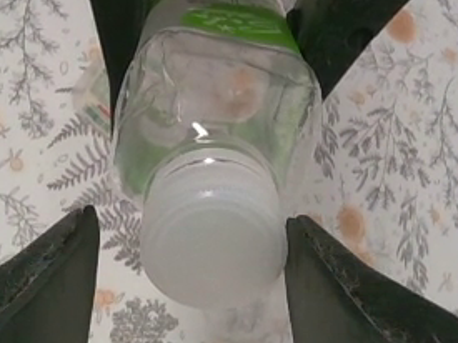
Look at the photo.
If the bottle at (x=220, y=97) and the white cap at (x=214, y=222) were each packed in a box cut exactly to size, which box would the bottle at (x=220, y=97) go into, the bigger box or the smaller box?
The bigger box.
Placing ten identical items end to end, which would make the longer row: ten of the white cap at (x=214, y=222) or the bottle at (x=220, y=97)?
The bottle.
